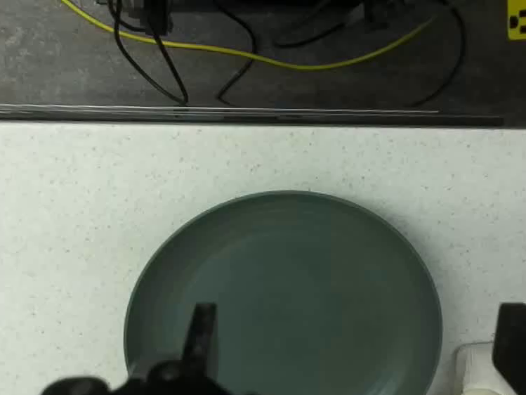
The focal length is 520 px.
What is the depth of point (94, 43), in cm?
117.6
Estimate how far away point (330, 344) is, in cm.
44.5
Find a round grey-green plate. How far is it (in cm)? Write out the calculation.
Pixel: (312, 275)
Endpoints: (155, 253), (437, 357)
Size in the image = √((437 - 155)² + (357 - 253)²) = 301 px
Actual size ≈ 24.5 cm
Depth = focal length × actual size / size in the image = 520 × 24.5 / 301 = 42.3 cm
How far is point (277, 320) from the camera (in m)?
0.44
